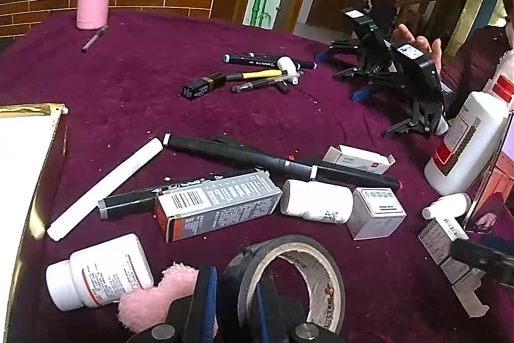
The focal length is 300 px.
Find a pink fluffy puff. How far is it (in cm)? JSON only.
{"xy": [142, 310], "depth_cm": 14.6}
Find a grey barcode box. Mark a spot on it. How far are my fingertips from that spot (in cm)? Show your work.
Where the fingertips would meet: pixel (234, 273), depth ≈ 13.1 cm
Grey barcode box: pixel (207, 206), depth ≈ 21.0 cm
Forward = object depth − fingertip depth = 21.0 − 13.1 = 7.9 cm
Right of the fingertips ≈ -1.9 cm
Down from the fingertips ≈ -2.7 cm
Distance = √(forward² + right² + down²) = √(7.9² + (-1.9)² + (-2.7)²) = 8.6 cm
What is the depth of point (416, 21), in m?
2.682
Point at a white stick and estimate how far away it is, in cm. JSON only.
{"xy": [71, 217], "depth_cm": 19.5}
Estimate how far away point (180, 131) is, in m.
0.311
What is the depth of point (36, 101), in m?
0.298
